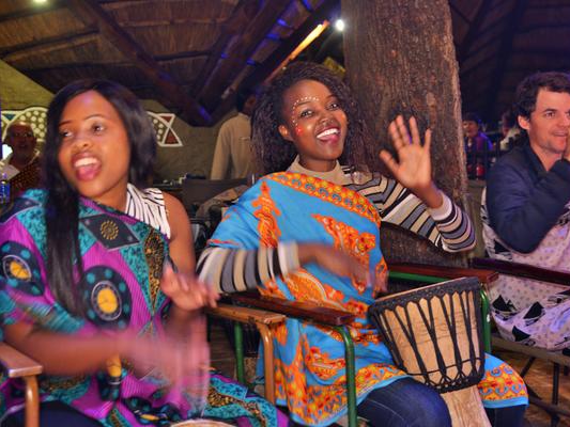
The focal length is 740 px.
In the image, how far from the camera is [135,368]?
86.2 inches

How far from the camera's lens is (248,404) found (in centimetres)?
218

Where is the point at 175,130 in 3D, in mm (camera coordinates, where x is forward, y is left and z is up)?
(15108, 2188, 1669)

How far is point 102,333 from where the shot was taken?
207cm

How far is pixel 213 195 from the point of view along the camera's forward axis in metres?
7.00

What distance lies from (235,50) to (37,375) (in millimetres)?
9131

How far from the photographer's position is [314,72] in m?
2.68

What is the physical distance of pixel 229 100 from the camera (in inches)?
557

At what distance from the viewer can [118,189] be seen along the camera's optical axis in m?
2.26

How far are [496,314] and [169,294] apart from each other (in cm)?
157

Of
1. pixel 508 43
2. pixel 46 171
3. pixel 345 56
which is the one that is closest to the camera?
pixel 46 171

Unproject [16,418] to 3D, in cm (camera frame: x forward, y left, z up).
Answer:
(198, 69, -53)

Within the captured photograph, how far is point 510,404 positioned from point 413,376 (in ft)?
1.23

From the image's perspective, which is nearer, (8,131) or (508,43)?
(8,131)

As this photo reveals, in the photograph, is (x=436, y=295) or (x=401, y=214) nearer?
(x=436, y=295)

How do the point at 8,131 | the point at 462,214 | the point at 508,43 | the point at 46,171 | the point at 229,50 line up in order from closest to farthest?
the point at 46,171
the point at 462,214
the point at 8,131
the point at 229,50
the point at 508,43

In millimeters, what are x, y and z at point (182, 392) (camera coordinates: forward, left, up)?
(2144, 292, -512)

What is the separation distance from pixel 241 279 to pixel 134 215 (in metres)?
0.38

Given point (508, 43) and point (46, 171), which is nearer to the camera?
point (46, 171)

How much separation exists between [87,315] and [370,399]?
0.88 meters

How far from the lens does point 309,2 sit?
342 inches

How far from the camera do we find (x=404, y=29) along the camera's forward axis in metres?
3.11

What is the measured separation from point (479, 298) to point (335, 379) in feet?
1.77
